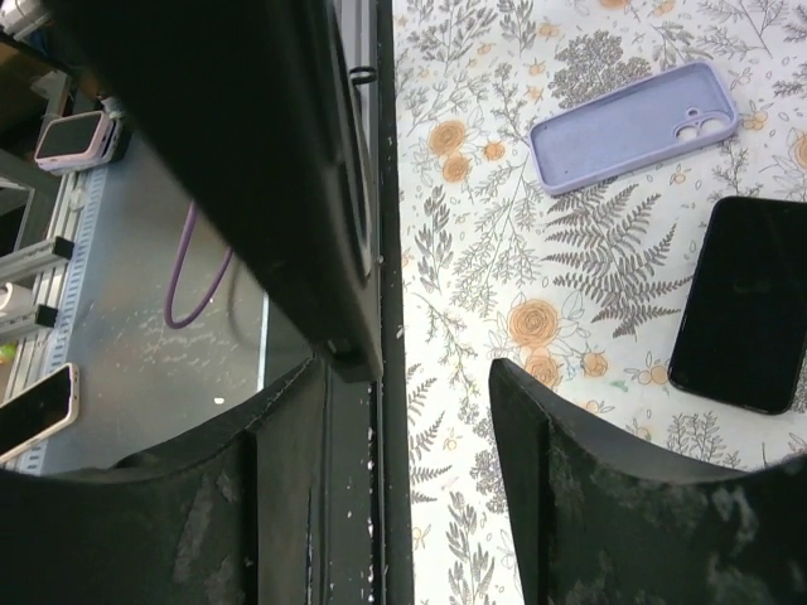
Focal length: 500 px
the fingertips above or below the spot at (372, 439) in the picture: above
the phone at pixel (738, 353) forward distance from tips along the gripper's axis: 10 centimetres
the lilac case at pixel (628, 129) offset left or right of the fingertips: right by 19 centimetres
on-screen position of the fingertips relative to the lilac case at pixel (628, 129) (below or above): below
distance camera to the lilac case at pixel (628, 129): 41 centimetres
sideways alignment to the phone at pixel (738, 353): right by 22 centimetres
